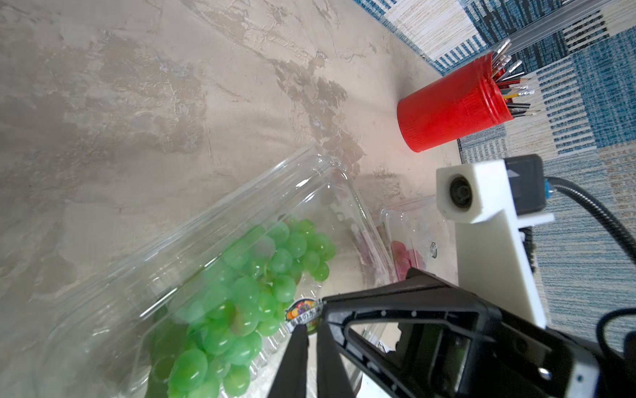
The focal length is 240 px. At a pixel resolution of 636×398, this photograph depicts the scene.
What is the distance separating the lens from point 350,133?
1.158ft

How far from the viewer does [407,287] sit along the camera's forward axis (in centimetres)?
14.6

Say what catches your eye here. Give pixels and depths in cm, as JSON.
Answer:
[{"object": "green-grape box", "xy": [220, 274], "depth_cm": 15.9}, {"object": "round sticker", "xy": [302, 314], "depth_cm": 12.9}]

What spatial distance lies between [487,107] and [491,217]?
0.314 m

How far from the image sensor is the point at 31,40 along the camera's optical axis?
0.147m

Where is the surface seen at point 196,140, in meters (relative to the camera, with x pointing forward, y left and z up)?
(0.204, 0.103, 0.047)

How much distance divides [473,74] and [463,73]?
17mm

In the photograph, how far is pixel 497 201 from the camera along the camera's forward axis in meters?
0.131

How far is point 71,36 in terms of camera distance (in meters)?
0.161

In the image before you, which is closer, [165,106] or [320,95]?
[165,106]

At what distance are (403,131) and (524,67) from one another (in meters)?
0.463

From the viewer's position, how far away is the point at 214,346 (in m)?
0.140

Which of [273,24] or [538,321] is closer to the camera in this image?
[538,321]

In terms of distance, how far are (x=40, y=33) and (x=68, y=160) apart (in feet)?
0.259

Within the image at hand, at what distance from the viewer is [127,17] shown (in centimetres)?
18.5

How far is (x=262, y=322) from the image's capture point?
0.164m

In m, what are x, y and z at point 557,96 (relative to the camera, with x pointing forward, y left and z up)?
(0.590, -0.577, 0.230)

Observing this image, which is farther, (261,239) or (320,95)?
(320,95)
